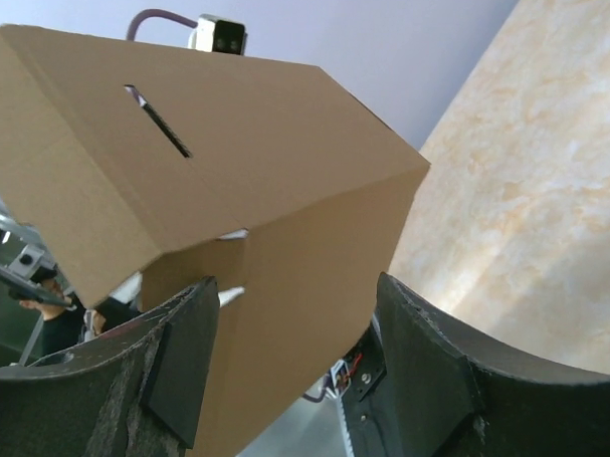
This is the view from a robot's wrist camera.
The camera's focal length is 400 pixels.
Operator: Distance of point (x=116, y=346) relative to point (x=230, y=135)? I need it in cm. Spell it out.
Robot: thirteen centimetres
Operator: Next: depth of point (x=468, y=242) minus depth of point (x=158, y=148). I need it in cm. Spell it out.
Robot: thirty-five centimetres
Operator: Does point (x=488, y=19) or point (x=86, y=215) sit farther from the camera?
Robot: point (x=488, y=19)
Operator: Estimate how far from the lens point (x=268, y=309) is. I need it in cm. Spell it out.
Robot: twenty centimetres
